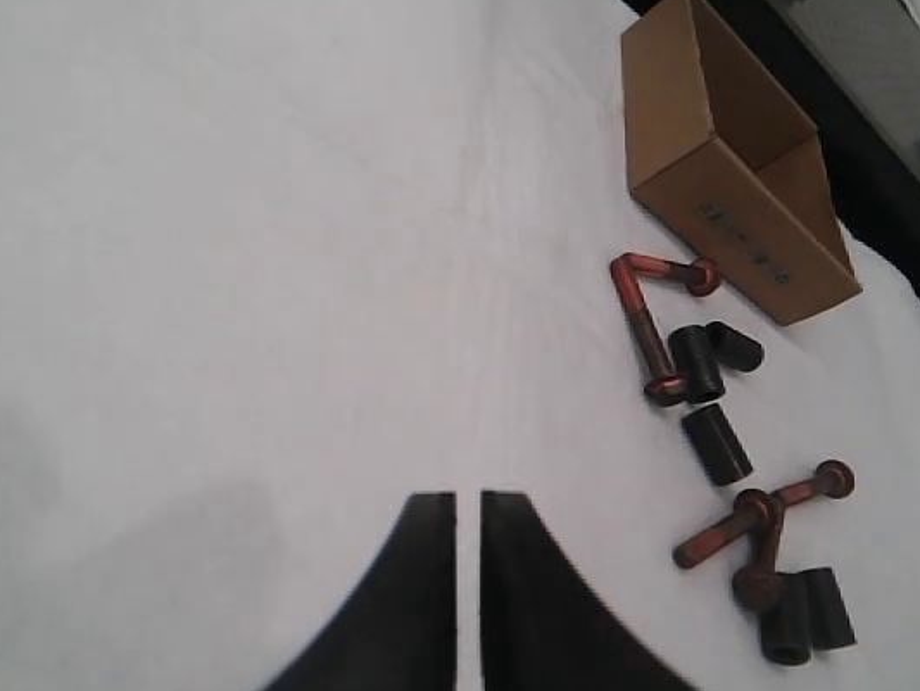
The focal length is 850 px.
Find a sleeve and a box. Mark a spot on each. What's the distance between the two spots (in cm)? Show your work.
Sleeve: at (717, 444), depth ~ 38.3 cm
Box: at (734, 211), depth ~ 46.1 cm
Gap across the image ~ 12.0 cm
Depth gap = 46.1 - 38.3 = 7.8 cm
Straight-line distance = sqrt(gap across the image**2 + depth gap**2) = sqrt(12.0**2 + 7.8**2) = 14.3 cm
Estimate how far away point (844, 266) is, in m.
0.52
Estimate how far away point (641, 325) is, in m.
0.39
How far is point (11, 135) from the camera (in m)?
0.23
